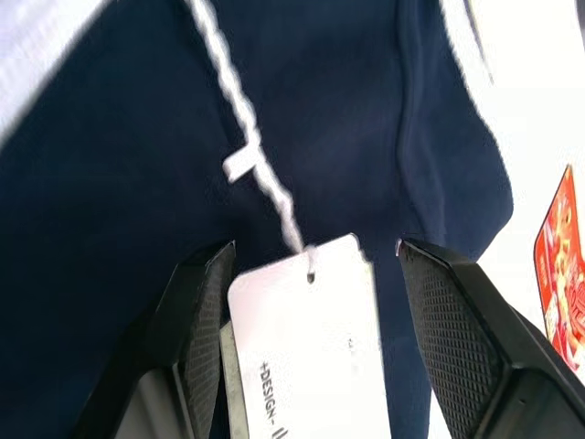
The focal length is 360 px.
(1) For this image, determine the depth of the point at (515,315).
Solution: Approx. 64 mm.
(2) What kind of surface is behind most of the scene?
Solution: Most of the scene is backed by dark navy fabric.
(3) Range to the white paper tag at (307,347)?
Solution: Approx. 105 mm.
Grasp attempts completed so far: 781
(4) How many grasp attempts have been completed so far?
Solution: So far, 781 grasp attempts have been completed.
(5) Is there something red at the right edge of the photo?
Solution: Yes, part of a red item can be seen there.
(6) The point at (322,26) — depth?
Solution: Approx. 119 mm.
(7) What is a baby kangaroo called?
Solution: A joey
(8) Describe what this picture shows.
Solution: A black two-fingered gripper is positioned around a white printed tag on a twisted white cord, with dark navy fabric behind it and part of a red item at the right edge.
